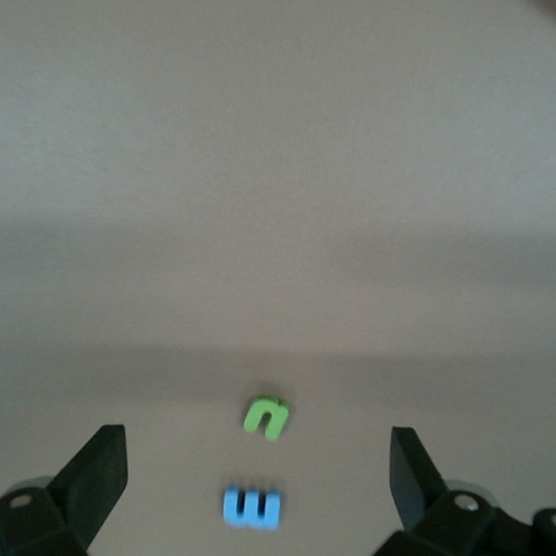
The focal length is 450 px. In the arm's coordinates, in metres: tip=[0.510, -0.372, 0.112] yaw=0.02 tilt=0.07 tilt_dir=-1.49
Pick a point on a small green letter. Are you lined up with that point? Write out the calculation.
Small green letter: at (263, 405)
Spot straight below the gripper: (268, 353)
Error right in the picture ≈ -0.004 m
Error up in the picture ≈ -0.031 m
Picture right, in the arm's axes = (cos(yaw), sin(yaw)) = (cos(0.02), sin(0.02)) = (1.000, 0.020)
Picture up, in the arm's axes = (-sin(yaw), cos(yaw)) = (-0.020, 1.000)
Move = error right × picture right + error up × picture up = -0.004 × (1.000, 0.020) + (-0.031) × (-0.020, 1.000) = (-0.003, -0.031) m
Goal = tip + move = (0.510, -0.372) + (-0.003, -0.031) = (0.507, -0.403) m
Length of the move = √((-0.003)² + (-0.031)²) = 0.031 m
Lined up (within 0.02 m)? 0.031 ≥ 0.02, so no
